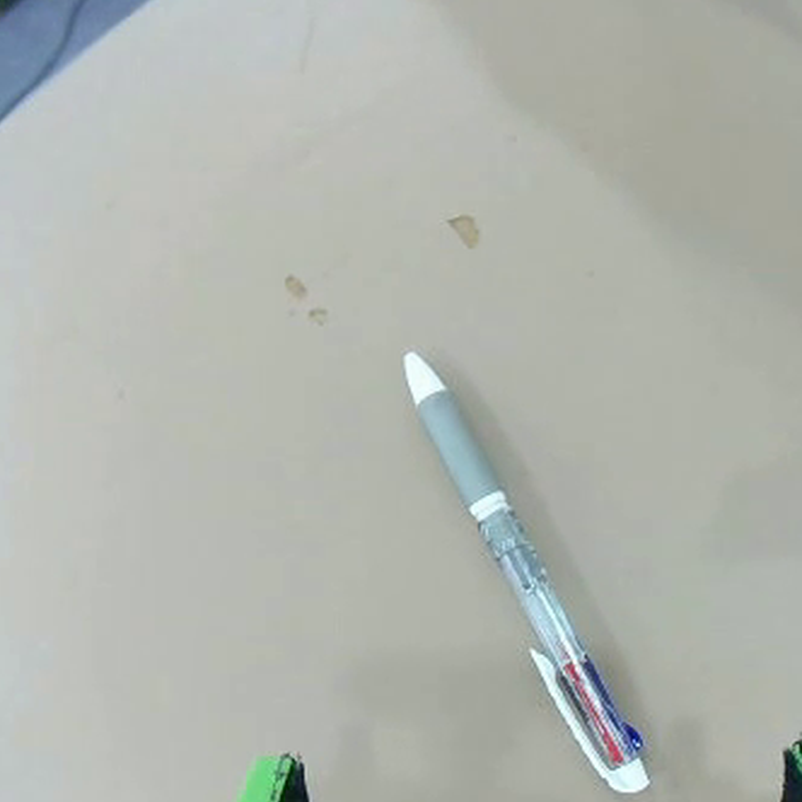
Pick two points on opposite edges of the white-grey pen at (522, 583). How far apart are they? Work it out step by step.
True size ≈ 13.9 cm
Endpoints: (403, 366), (637, 792)
Size in pixels = √((637 - 403)² + (792 - 366)²) = 486 px
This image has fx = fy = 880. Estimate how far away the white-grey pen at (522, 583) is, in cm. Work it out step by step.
Distance from the camera = focal length × true size / size in pixels = 880 × 13.9 / 486 = 25.2 cm
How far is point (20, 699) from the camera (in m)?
0.27
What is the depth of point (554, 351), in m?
0.26
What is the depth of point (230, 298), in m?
0.27
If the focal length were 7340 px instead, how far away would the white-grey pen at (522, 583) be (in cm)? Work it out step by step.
Distance from the camera = focal length × true size / size in pixels = 7340 × 13.9 / 486 = 209.9 cm
